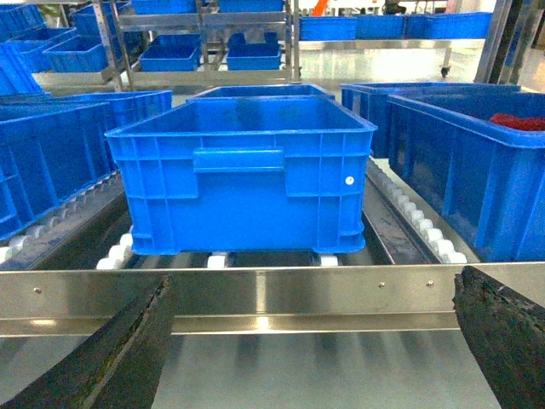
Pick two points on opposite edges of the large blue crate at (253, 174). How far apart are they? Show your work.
Real size ~ 29.1 cm
Edge pixels: (122, 176), (364, 174)
Size in the image = sqrt((364 - 122)**2 + (176 - 174)**2) = 242 px
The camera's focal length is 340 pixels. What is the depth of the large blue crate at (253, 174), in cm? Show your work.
Depth = focal length * real size / size in the image = 340 * 29.1 / 242 = 40.9 cm
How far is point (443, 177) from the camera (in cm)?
55.6
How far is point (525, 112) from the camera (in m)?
0.77
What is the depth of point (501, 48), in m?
0.98
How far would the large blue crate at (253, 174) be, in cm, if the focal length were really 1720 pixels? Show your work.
Depth = focal length * real size / size in the image = 1720 * 29.1 / 242 = 206.8 cm
